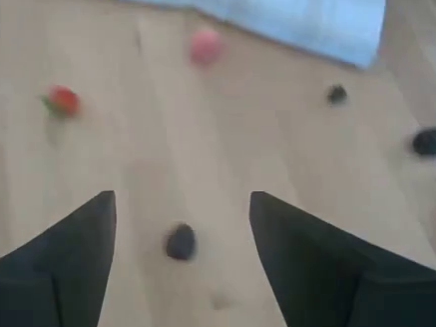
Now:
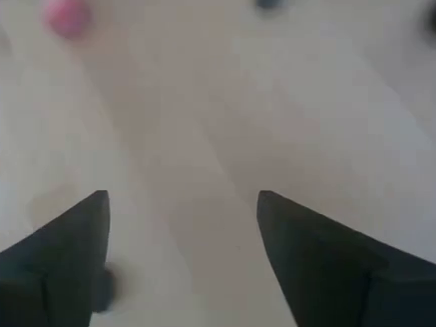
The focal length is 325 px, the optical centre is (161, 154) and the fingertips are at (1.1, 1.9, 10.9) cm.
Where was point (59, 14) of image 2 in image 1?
[206, 45]
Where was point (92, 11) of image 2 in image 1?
[220, 54]
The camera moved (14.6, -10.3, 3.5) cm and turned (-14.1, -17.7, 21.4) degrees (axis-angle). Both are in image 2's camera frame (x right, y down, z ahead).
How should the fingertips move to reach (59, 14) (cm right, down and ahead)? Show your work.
Match in image 1: (206, 45)
Lens distortion: small
Corrected for the turn = (206, 45) rotated by (14.1, 17.7, -21.4) degrees = (256, -99)
Disparity in x = 256 − 59 = 197 px
Pixels from centre = 256 − 161 = 95 px
Depth = (focal length × move right − pixels from centre × move ahead) ÷ disparity = (325 × 14.6 − 95 × 3.5) ÷ 197 = (4745 − 332.5) ÷ 197 = 4412.5 ÷ 197 = 22.4 cm
Right of the camera = (x − centre x) × depth ÷ focal length = (59 − 161) × 22.4 ÷ 325 = -7.0 cm
Down from the camera = (y − centre y) × depth ÷ focal length = (14 − 154) × 22.4 ÷ 325 = -9.6 cm
From the fingertips = (right, down, depth) − fingertips = (-7.0, -9.6, 22.4) − (1.1, 1.9, 10.9) = (-8.1, -11.5, 11.5) cm
Between the fingers? no
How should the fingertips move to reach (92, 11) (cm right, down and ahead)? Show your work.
Match in image 1: (220, 54)
Lens distortion: small
Corrected for the turn = (220, 54) rotated by (14.1, 17.7, -21.4) degrees = (277, -98)
Disparity in x = 277 − 92 = 185 px
Pixels from centre = 277 − 161 = 116 px
Depth = (focal length × move right − pixels from centre × move ahead) ÷ disparity = (325 × 14.6 − 116 × 3.5) ÷ 185 = (4745 − 406) ÷ 185 = 4339 ÷ 185 = 23.5 cm
Right of the camera = (x − centre x) × depth ÷ focal length = (92 − 161) × 23.5 ÷ 325 = -5.0 cm
Down from the camera = (y − centre y) × depth ÷ focal length = (11 − 154) × 23.5 ÷ 325 = -10.3 cm
From the fingertips = (right, down, depth) − fingertips = (-5.0, -10.3, 23.5) − (1.1, 1.9, 10.9) = (-6.1, -12.2, 12.6) cm
Between the fingers? no
